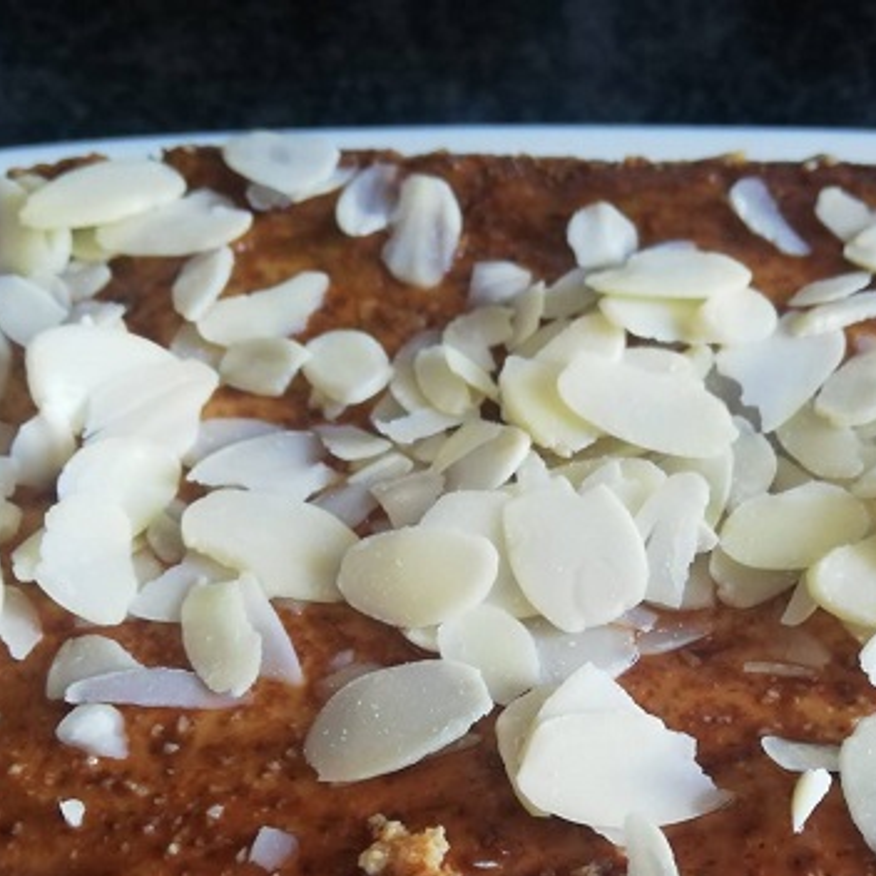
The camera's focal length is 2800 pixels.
Estimate depth: the almond flake seen at (608, 760). Answer in m.
0.245 meters.
What distance is pixel (374, 605) from the camera at (m)?
0.262 meters.
please estimate depth for pixel (469, 543)
Answer in m.
0.263 meters.
What's the z-distance of pixel (272, 491) from the camera (m)?
0.277 meters.
Tell me how far into the scene pixel (85, 205) sits, measured from the camera. Answer in m.
0.311 meters.
